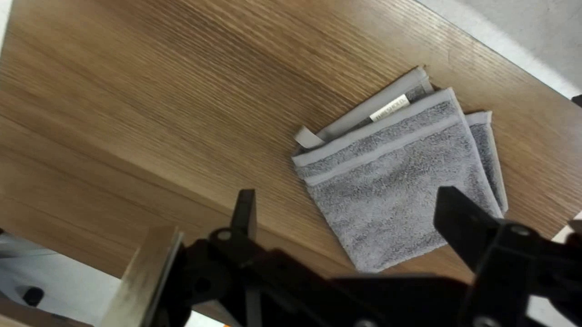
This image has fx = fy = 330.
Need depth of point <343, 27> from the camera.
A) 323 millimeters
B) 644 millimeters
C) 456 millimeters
A
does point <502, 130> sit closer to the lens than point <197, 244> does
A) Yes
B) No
B
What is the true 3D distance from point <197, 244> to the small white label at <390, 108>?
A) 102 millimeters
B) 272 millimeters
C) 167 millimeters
B
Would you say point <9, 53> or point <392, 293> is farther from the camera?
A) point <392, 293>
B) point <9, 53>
B
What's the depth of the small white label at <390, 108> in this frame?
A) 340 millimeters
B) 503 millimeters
A
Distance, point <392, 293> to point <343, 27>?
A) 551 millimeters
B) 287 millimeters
B
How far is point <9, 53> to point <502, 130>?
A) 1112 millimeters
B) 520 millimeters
B
